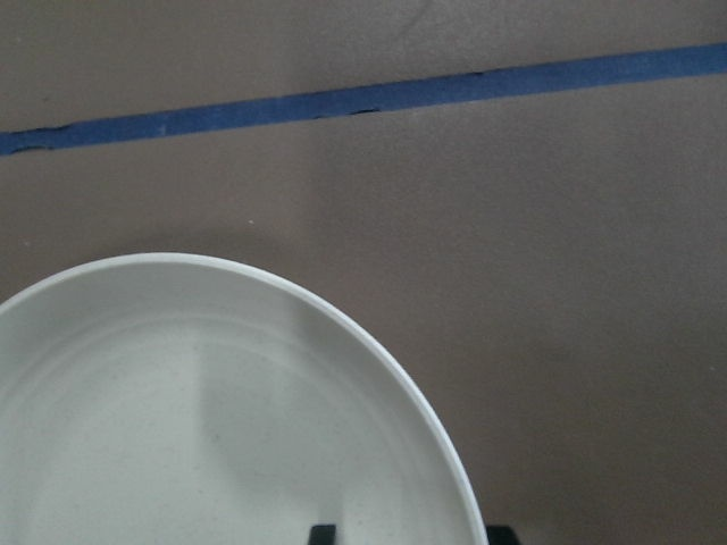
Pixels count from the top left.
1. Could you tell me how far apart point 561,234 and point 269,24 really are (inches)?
5.0 inches
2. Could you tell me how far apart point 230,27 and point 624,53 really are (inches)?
5.4 inches
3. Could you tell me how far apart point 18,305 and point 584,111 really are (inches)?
7.8 inches
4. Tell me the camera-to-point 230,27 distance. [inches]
7.6 inches
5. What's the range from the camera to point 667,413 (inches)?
6.3 inches
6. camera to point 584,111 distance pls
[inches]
6.8 inches
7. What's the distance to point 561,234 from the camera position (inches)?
6.7 inches
